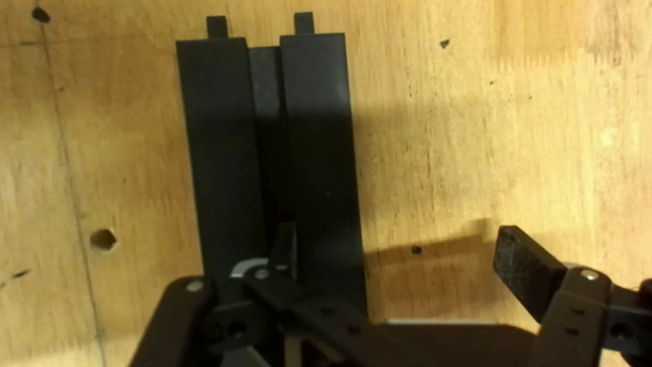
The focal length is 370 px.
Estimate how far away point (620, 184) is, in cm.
18.2
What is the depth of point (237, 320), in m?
0.112
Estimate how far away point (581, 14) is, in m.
0.173
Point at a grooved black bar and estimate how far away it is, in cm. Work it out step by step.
Pixel: (313, 54)
Edges: (294, 177), (355, 172)
Apparent size = √((355 - 294)² + (177 - 172)²) = 61 px
Physical size ≈ 2.5 cm
Depth = focal length · physical size / apparent size = 370 · 2.5 / 61 = 15.2 cm
